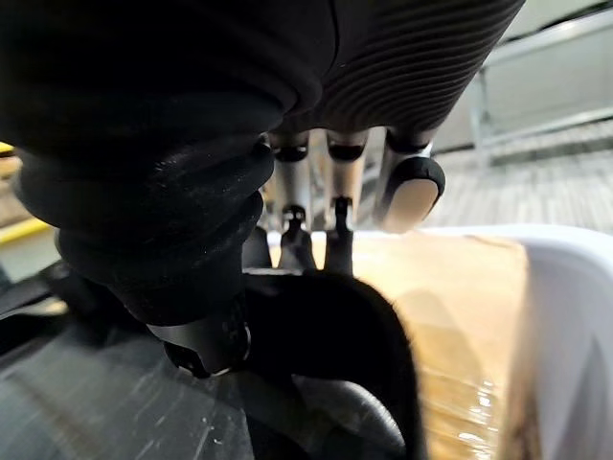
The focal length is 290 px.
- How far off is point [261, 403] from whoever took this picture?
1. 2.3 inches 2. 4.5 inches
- 2. 4.5 inches
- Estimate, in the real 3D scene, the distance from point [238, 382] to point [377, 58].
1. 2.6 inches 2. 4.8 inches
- 2. 4.8 inches
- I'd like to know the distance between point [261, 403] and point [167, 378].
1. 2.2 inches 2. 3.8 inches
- 1. 2.2 inches
